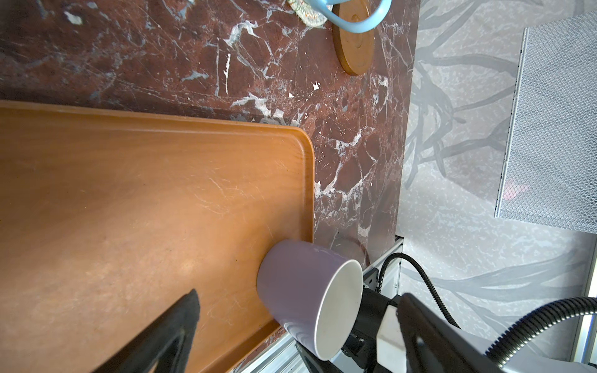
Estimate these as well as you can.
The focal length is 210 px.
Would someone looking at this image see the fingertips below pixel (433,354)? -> no
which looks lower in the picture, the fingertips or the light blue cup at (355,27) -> the fingertips
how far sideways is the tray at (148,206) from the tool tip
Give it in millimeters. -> 105 millimeters to the left
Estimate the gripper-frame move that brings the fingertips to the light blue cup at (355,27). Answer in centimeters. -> 5.6 centimeters to the right, 12.2 centimeters up, 16.9 centimeters forward
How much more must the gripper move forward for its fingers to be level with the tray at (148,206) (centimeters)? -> 6.7 centimeters
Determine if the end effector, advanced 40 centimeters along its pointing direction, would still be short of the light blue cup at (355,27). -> no
